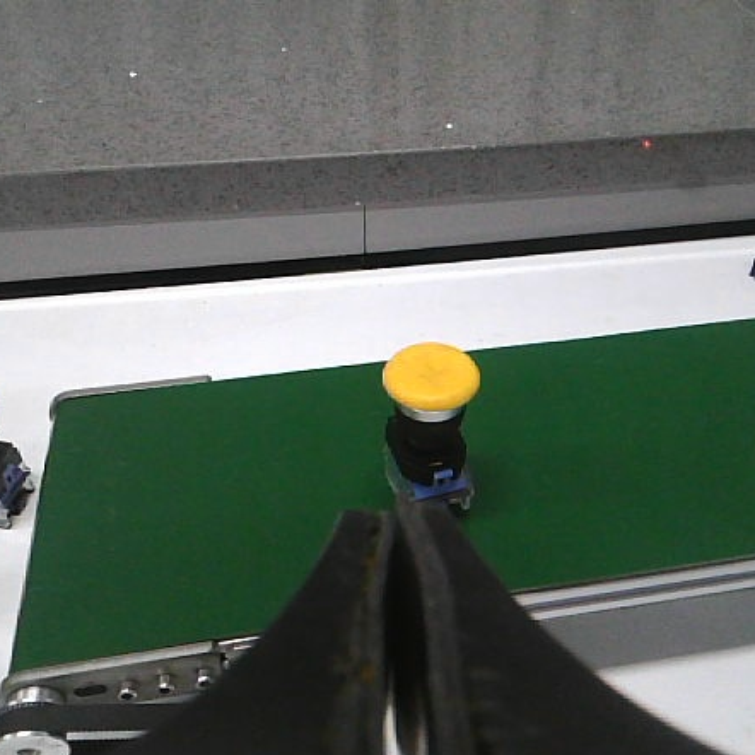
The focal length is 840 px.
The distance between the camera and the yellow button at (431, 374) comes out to three hundred twenty-eight millimetres.
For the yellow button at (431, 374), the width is thirty-seven millimetres.
